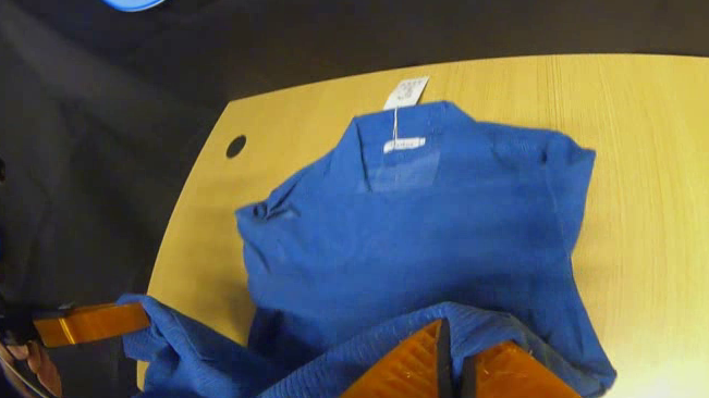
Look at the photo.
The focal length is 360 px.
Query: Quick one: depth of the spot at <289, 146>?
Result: 58.4 cm
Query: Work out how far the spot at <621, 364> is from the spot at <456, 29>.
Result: 48.7 cm
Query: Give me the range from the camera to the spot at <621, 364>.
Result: 20.1 cm
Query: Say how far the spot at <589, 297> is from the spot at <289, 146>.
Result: 50.4 cm
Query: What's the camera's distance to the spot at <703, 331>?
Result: 16.6 cm
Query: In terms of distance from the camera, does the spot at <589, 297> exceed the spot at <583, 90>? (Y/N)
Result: N
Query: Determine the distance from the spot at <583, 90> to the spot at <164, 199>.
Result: 128.3 cm
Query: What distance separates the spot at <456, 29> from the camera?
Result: 41.0 cm
